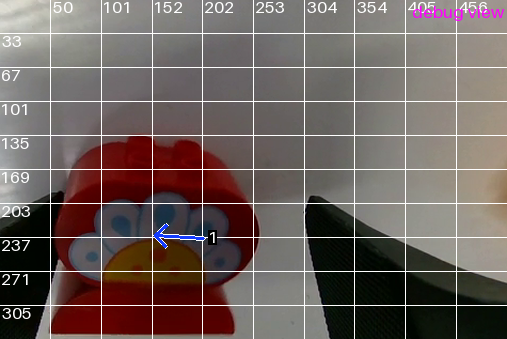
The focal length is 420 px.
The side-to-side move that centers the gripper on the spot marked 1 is 0.7 centimeters to the left.
